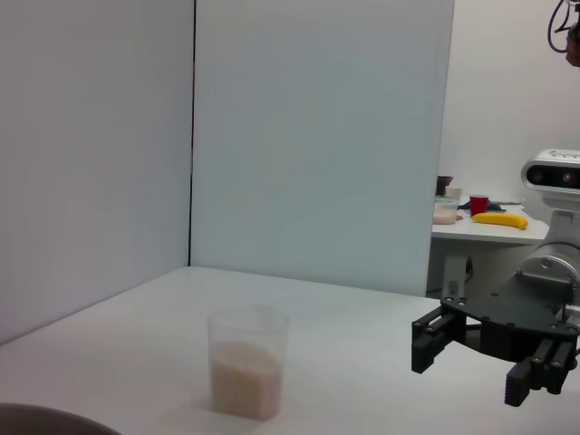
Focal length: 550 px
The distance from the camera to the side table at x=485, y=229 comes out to 175.4 centimeters.
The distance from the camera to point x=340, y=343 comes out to 63.6 centimeters.
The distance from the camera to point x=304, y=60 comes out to 86.3 centimeters.
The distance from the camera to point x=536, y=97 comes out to 240.1 centimeters.
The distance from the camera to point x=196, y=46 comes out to 91.7 centimeters.
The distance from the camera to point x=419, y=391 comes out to 52.7 centimeters.
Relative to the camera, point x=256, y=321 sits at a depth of 49.2 centimeters.
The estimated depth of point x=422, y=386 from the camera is 53.6 centimeters.
